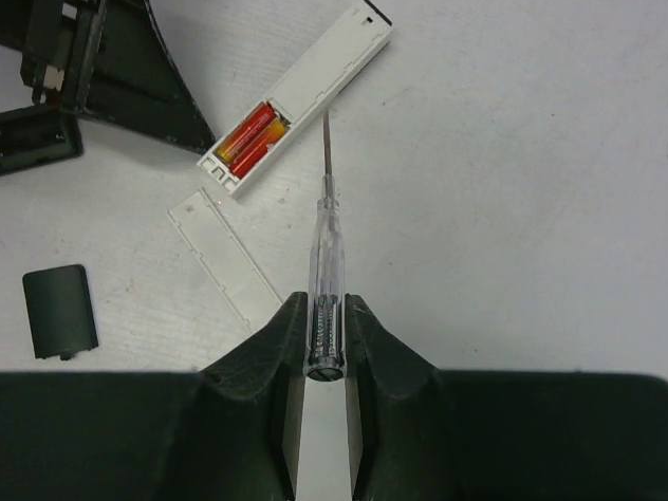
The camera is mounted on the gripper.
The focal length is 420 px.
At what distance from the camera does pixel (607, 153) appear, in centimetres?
The depth is 29.0 centimetres.
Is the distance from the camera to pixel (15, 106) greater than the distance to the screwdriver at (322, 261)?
Yes
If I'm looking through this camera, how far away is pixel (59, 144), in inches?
Maybe 10.2 inches.
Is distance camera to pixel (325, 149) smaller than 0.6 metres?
Yes
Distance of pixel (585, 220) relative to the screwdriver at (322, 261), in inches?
Somewhere around 9.1 inches.
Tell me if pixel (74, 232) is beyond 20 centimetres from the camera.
Yes
